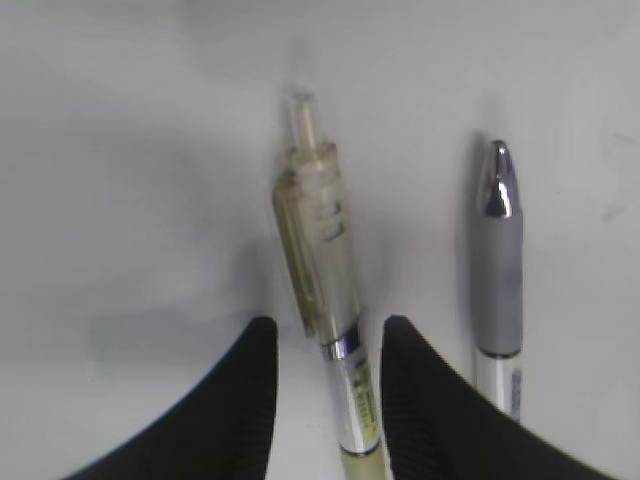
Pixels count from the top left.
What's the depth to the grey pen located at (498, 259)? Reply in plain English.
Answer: Somewhere near 113 mm.
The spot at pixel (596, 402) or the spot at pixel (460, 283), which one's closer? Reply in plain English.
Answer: The spot at pixel (460, 283) is in front.
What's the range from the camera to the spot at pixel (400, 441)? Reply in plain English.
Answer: Looks like 102 mm.
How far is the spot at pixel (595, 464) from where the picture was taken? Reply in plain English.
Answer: Maybe 160 mm.
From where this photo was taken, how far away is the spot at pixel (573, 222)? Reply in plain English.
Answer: Maybe 122 mm.
